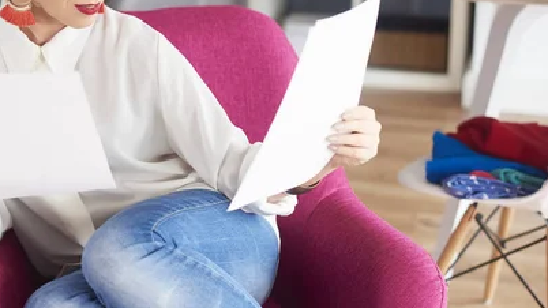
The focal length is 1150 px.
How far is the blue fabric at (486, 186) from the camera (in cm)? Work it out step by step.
Edge pixels: (442, 187), (530, 192)
Real span ≈ 15.5 cm
Apparent span = √((530 − 442)² + (192 − 187)²) = 88 px
Depth = focal length × real span / apparent span = 1150 × 15.5 / 88 = 202.6 cm
